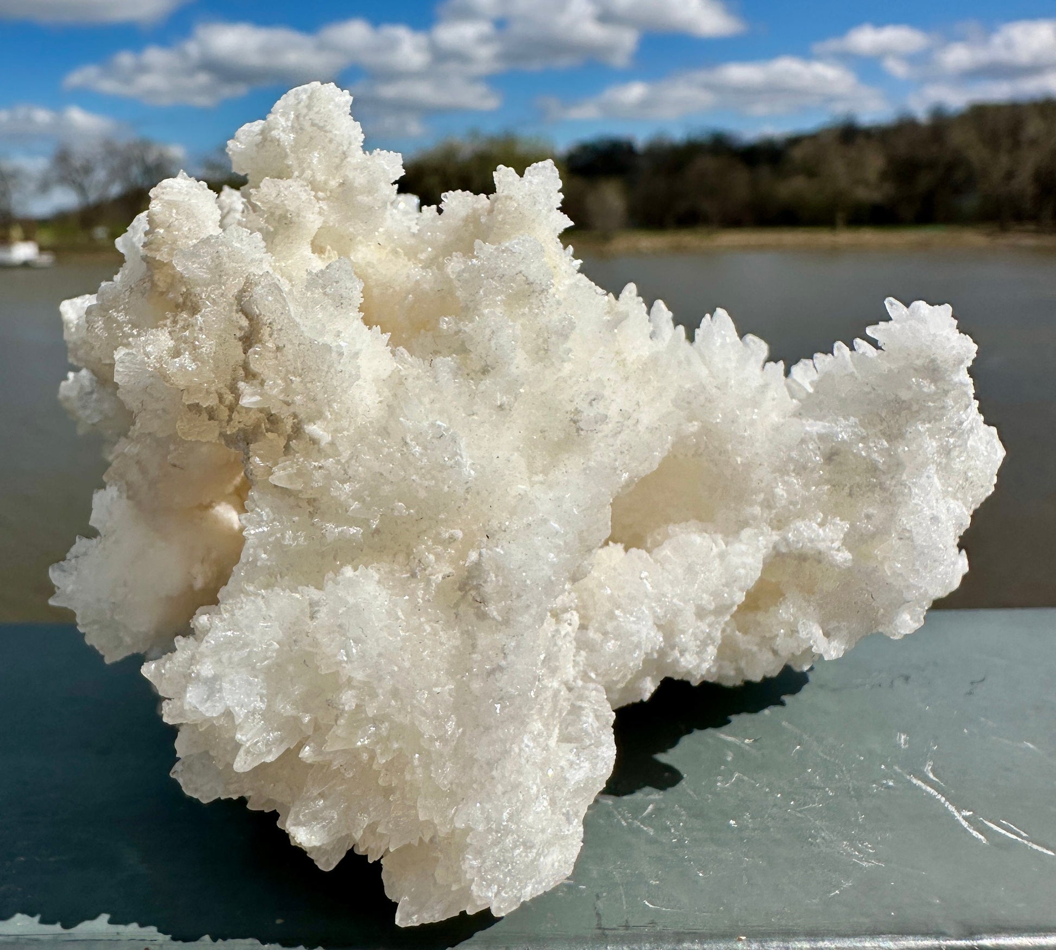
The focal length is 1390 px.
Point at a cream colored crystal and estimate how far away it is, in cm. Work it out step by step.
Position in the image: (474, 504)
Endpoints: (112, 467), (962, 556)
Size in the image = √((962 − 112)² + (556 − 467)²) = 855 px
True size ≈ 10.0 cm
Depth = focal length × true size / size in the image = 1390 × 10.0 / 855 = 16.3 cm
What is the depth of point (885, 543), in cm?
17.9
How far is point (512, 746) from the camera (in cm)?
15.1
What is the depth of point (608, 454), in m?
0.16
